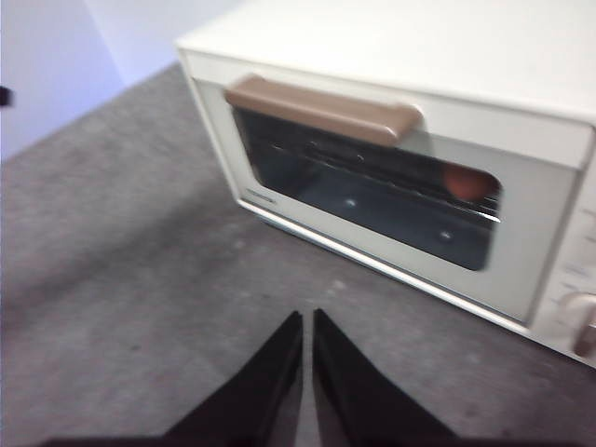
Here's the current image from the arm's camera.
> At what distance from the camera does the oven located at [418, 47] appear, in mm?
About 243 mm
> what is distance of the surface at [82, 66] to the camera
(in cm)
About 125 cm
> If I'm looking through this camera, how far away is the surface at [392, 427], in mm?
About 68 mm
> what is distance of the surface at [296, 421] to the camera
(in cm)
About 11 cm
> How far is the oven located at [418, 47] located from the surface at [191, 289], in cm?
About 30 cm
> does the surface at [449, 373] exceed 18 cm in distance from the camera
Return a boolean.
True
